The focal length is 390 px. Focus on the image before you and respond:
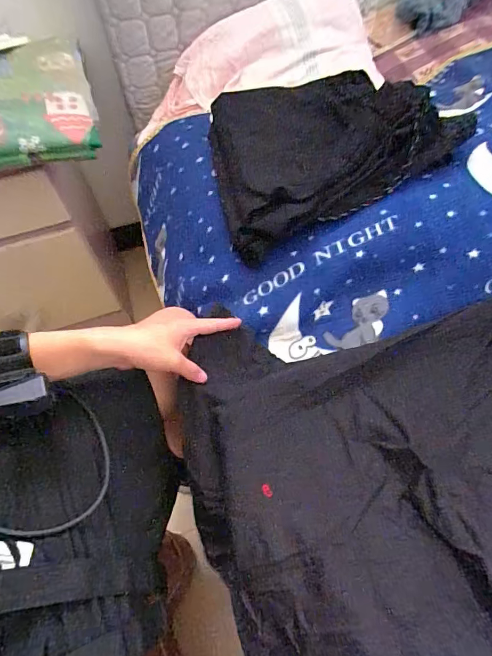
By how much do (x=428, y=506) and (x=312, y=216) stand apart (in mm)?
402

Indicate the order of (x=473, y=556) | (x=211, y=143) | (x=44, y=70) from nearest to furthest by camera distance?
1. (x=473, y=556)
2. (x=211, y=143)
3. (x=44, y=70)

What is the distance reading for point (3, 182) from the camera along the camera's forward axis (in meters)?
0.80

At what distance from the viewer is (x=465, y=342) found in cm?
54.6

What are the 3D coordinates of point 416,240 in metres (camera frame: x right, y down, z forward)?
(0.249, -0.127, 0.565)

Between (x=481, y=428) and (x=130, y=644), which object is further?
(x=481, y=428)

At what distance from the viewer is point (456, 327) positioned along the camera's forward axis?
0.55 meters

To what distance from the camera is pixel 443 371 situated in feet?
1.73

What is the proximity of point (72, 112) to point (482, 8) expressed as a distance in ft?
3.50

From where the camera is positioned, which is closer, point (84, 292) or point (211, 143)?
point (211, 143)

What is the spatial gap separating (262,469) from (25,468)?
25.6cm

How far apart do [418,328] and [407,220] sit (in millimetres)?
160

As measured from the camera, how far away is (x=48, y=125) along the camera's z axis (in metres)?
0.74

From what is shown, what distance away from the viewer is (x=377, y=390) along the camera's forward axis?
0.51 meters

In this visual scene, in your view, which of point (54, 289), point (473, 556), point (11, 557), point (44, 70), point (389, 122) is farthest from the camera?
point (54, 289)

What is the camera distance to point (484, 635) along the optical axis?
1.196 ft

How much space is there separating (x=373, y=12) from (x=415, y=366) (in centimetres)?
106.3

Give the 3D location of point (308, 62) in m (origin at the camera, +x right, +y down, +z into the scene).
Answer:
(0.144, -0.610, 0.899)

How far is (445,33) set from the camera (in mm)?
963

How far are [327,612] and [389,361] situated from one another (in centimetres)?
29.5

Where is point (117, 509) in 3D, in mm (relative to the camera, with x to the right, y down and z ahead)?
(-140, 197, 423)

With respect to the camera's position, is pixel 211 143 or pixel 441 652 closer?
pixel 441 652

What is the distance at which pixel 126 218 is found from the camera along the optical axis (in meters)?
1.36
